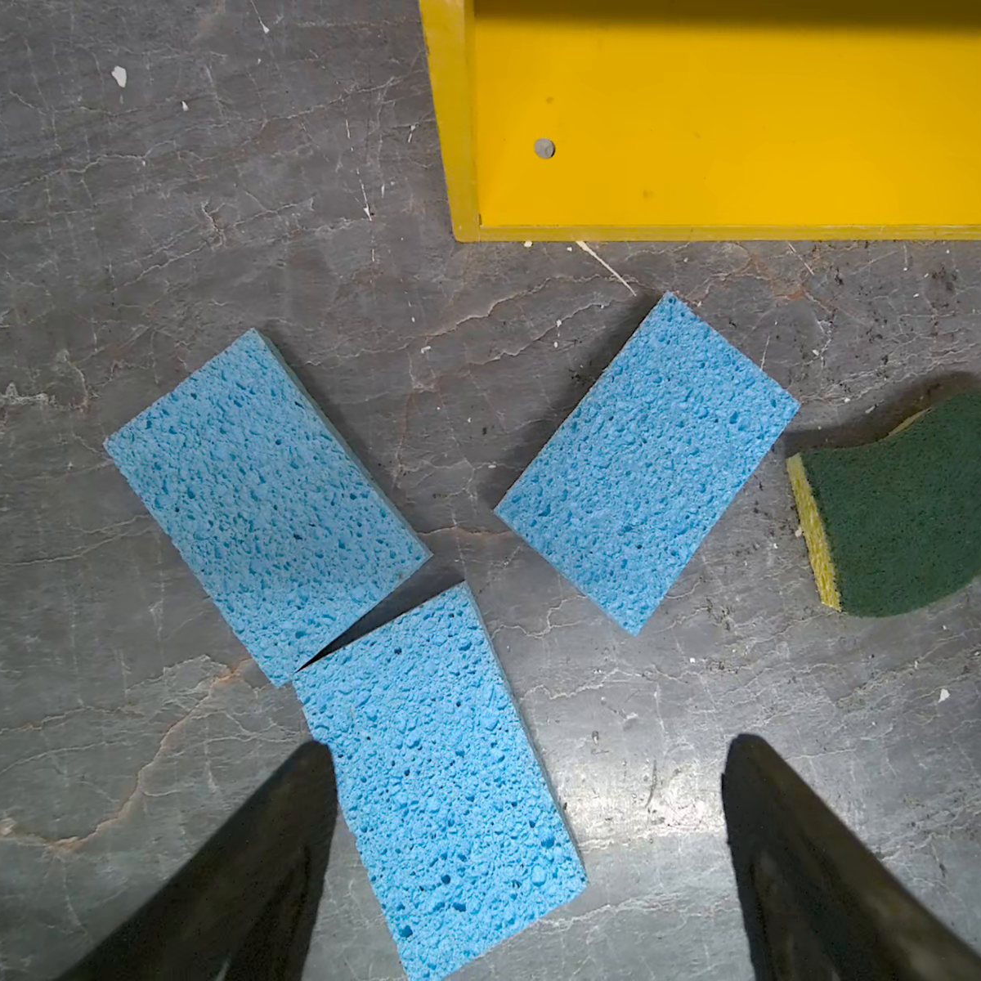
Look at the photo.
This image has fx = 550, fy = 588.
<question>Tell me the along-axis distance from the gripper's tips to the green-topped sponge seen at column 922, row 505.</question>
<answer>13.5 centimeters</answer>
<question>What is the distance that the fingertips are from the pitted light-blue sponge seen at column 296, row 543?</question>
<answer>16.1 centimeters</answer>
<question>What left-right shift would put the TCP in line with the green-topped sponge seen at column 922, row 505?</question>
<answer>right by 16.3 centimeters</answer>
